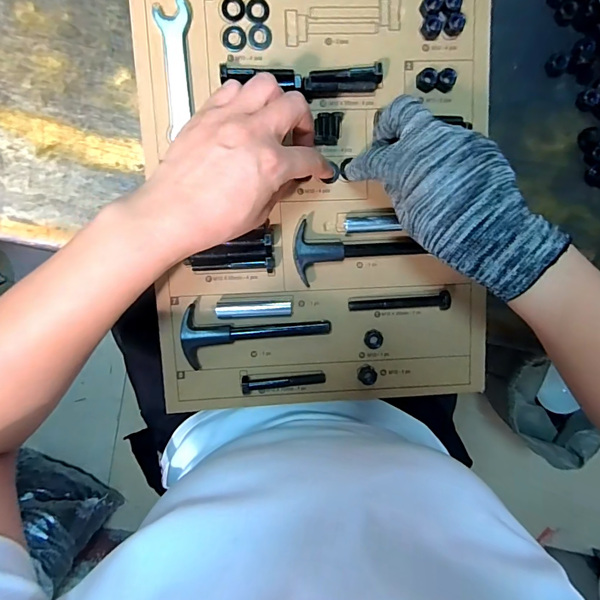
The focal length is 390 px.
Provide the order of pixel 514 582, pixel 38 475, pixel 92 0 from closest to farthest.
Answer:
pixel 514 582
pixel 92 0
pixel 38 475

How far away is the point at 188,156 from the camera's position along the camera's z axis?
0.863 feet

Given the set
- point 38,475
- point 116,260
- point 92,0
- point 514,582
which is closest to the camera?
point 514,582

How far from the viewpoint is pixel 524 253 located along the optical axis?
24.9 centimetres

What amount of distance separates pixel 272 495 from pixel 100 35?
377 millimetres

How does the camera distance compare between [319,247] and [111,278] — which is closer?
[111,278]

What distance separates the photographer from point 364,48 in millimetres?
333

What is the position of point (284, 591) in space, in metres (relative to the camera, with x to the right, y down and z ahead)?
(-0.008, 0.153, 0.205)

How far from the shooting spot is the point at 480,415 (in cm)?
112.3

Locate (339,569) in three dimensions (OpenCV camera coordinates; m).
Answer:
(0.021, 0.147, 0.214)

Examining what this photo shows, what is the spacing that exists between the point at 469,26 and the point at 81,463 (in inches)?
50.88

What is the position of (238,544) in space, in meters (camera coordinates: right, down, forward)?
(-0.034, 0.136, 0.216)

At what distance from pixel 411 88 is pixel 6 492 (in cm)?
43.0

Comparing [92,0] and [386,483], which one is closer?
[386,483]

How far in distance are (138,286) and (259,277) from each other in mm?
117

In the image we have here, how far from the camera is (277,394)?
368mm

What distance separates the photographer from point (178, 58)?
0.323 meters

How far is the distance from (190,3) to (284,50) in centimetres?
8.3

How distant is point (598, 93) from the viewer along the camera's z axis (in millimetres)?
344

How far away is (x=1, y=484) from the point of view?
10.01 inches

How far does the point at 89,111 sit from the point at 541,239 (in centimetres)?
36.1

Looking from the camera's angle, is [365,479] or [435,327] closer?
[365,479]

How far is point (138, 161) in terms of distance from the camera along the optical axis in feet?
1.105
